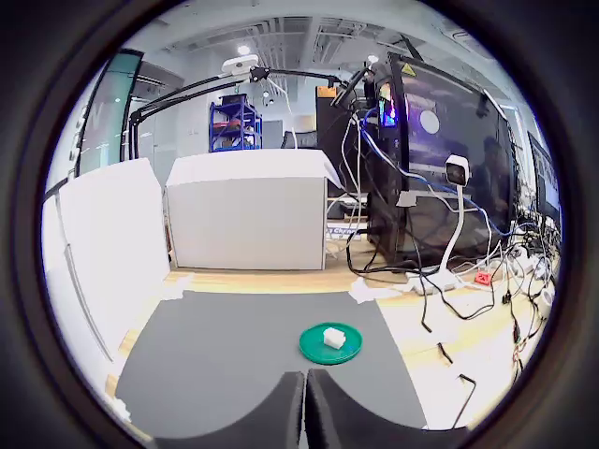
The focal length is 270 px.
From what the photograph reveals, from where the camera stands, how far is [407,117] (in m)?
0.423

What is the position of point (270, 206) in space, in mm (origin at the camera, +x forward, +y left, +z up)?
(509, 61, 49)

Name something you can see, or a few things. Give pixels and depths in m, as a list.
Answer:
- terminal (332, 339): 0.319 m
- lid (314, 348): 0.320 m

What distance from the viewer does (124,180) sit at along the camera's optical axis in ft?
1.106

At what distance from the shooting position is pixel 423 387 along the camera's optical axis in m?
0.218

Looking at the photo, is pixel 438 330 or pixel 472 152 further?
pixel 472 152

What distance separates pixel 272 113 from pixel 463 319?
549.7 centimetres

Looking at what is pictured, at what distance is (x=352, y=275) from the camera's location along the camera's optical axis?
0.528 m

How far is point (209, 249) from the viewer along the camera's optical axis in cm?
54.1

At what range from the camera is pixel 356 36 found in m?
2.456

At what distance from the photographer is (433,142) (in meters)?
0.440

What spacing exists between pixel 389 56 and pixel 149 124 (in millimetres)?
3811

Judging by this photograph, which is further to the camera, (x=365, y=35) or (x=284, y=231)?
(x=365, y=35)

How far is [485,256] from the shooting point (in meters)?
0.529

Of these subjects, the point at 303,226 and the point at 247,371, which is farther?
the point at 303,226

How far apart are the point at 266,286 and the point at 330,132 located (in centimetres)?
38.8

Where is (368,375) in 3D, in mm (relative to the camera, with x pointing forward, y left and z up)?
(265, -81, -176)

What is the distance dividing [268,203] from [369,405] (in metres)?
0.409
